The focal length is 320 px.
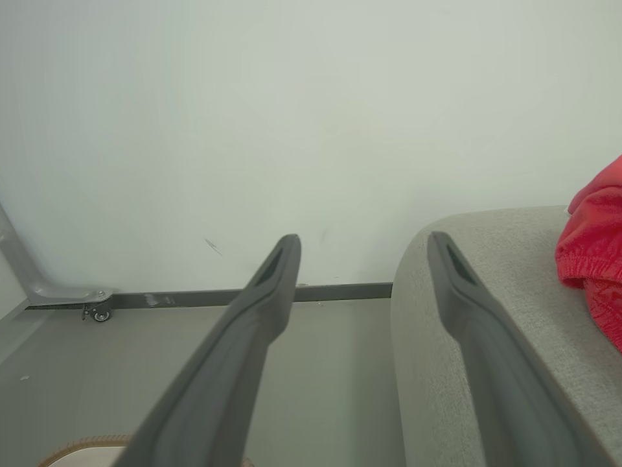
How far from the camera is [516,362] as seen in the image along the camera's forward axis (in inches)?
2.42

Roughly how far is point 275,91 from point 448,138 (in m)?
0.348

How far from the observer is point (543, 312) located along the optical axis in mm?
251

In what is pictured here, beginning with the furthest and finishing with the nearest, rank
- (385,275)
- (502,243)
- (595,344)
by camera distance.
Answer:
1. (385,275)
2. (502,243)
3. (595,344)

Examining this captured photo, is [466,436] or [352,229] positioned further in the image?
[352,229]

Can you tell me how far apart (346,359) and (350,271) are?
0.219 m

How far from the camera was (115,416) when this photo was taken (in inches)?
25.09

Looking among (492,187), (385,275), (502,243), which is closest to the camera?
(502,243)

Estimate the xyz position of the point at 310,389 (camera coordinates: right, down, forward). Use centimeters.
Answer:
(-0.3, 32.0, 63.8)

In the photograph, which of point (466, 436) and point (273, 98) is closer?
point (466, 436)

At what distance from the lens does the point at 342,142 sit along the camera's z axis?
664mm

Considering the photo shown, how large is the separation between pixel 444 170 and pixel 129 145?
2.175 ft

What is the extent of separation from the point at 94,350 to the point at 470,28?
1052mm

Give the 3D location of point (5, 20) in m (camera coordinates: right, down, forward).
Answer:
(-0.566, -0.395, 0.643)

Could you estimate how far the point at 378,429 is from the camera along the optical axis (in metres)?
0.544

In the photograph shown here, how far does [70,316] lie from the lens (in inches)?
36.57

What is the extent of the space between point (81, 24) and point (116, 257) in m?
0.500

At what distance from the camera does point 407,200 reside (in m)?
0.703

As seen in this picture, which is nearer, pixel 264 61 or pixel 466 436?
pixel 466 436

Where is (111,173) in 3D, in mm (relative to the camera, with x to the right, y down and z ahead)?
(-435, -130, 759)

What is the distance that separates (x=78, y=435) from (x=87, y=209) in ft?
1.592

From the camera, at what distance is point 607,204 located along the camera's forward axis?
8.01 inches

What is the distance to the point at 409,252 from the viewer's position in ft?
1.535
